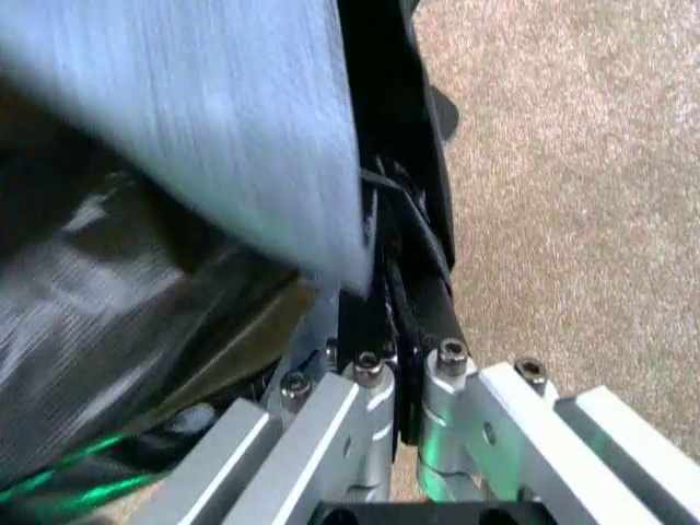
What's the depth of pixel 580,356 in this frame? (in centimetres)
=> Around 30.8 cm.
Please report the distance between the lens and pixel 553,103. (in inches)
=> Around 14.5 in.
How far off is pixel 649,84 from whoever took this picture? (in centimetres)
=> Around 35.1 cm.
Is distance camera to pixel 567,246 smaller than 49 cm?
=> Yes.
